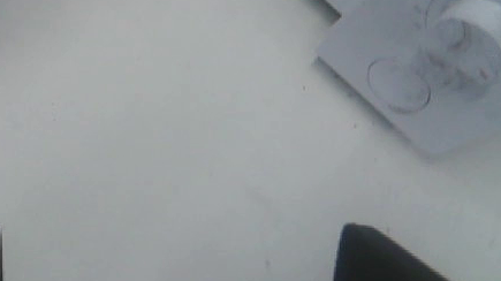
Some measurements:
With the wrist camera held in place, toward which side should the round button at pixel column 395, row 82 be moved to centre it horizontally in the image?
left

Is the round button too wide to go between the gripper's fingers at their full opening of 2.5 centimeters?
Yes

